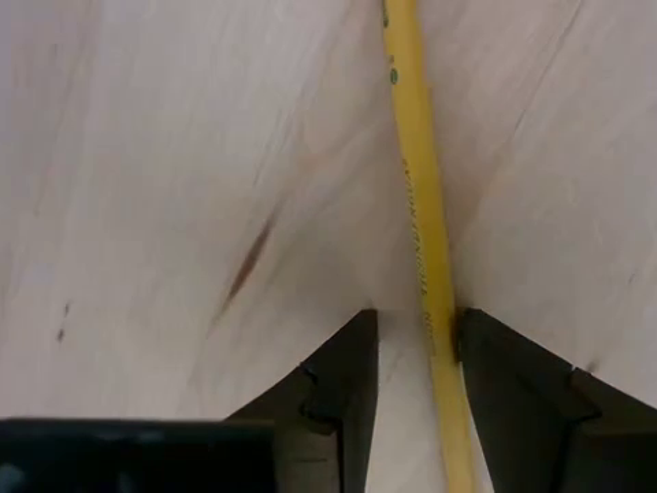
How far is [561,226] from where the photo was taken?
99 mm

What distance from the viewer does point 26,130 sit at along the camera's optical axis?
106 mm

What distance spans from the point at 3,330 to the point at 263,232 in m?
0.074

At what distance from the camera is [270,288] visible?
0.110 m

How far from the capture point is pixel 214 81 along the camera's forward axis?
0.099 meters

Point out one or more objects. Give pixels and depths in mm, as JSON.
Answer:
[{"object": "yellow wooden pencil", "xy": [411, 163], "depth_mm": 94}, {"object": "shaft", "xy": [441, 341], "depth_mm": 104}]

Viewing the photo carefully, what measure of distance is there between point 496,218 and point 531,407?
4.7 centimetres

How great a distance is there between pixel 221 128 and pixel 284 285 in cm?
3.9

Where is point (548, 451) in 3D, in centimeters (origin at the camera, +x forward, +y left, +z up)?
(6.2, -3.2, -3.0)

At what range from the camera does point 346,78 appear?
3.77 inches

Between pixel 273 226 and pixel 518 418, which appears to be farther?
pixel 273 226

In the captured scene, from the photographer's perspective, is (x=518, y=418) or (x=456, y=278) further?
(x=456, y=278)

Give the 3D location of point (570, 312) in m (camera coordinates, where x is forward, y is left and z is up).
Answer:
(0.104, -0.059, -0.016)

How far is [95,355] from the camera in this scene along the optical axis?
0.391ft

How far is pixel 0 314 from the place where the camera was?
0.119m

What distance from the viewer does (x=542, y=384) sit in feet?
0.213

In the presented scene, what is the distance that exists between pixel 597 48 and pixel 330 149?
0.061m

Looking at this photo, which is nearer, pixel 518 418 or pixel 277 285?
pixel 518 418
